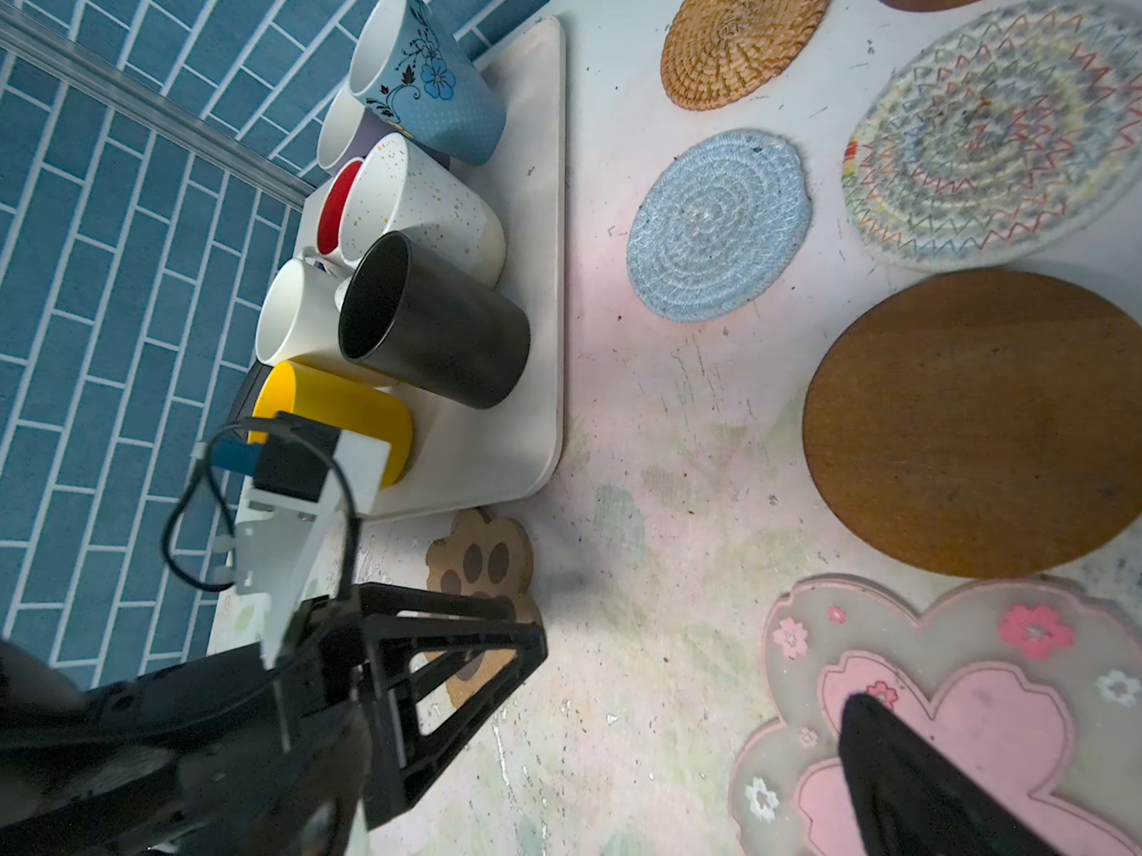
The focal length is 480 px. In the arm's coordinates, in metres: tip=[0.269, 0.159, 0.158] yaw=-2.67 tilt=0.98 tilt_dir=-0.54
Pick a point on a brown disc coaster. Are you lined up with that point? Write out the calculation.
Brown disc coaster: pixel (991, 423)
Going straight down, the gripper lands at: (804, 663)
Error right in the image ~ 0.079 m
Error up in the image ~ 0.081 m
Image right, in the arm's axes = (cos(yaw), sin(yaw)) = (cos(-2.67), sin(-2.67)) = (-0.891, -0.454)
Image up, in the arm's axes = (-sin(yaw), cos(yaw)) = (0.454, -0.891)
Move = error right * image right + error up * image up = 0.079 * (-0.891, -0.454) + 0.081 * (0.454, -0.891) = (-0.034, -0.108) m
New position = tip + move = (0.269, 0.159) + (-0.034, -0.108) = (0.235, 0.051) m
Length of the move = sqrt((-0.034)**2 + (-0.108)**2) = 0.113 m
Lined up (within 0.02 m)? 0.113 >= 0.02, so no
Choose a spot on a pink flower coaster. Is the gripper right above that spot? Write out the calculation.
Pink flower coaster: pixel (976, 705)
Going straight down, the gripper lands at: (804, 663)
Error right in the image ~ 0.058 m
Error up in the image ~ -0.010 m
Image right, in the arm's axes = (cos(yaw), sin(yaw)) = (cos(-2.67), sin(-2.67)) = (-0.891, -0.454)
Image up, in the arm's axes = (-sin(yaw), cos(yaw)) = (0.454, -0.891)
Move = error right * image right + error up * image up = 0.058 * (-0.891, -0.454) + (-0.010) * (0.454, -0.891) = (-0.056, -0.017) m
New position = tip + move = (0.269, 0.159) + (-0.056, -0.017) = (0.213, 0.142) m
Length of the move = sqrt((-0.056)**2 + (-0.017)**2) = 0.059 m
Lined up (within 0.02 m)? 0.059 >= 0.02, so no
